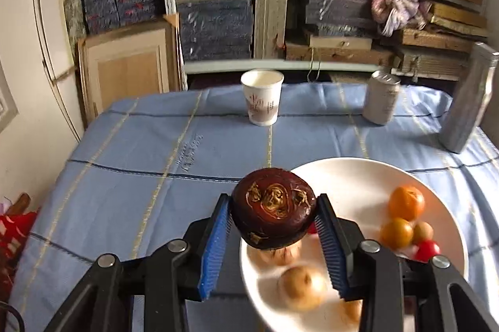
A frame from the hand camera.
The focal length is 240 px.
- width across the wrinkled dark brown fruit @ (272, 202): 4 centimeters
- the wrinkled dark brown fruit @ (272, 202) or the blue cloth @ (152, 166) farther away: The blue cloth
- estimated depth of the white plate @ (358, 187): 31 centimeters
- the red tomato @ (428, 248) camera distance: 21 centimeters
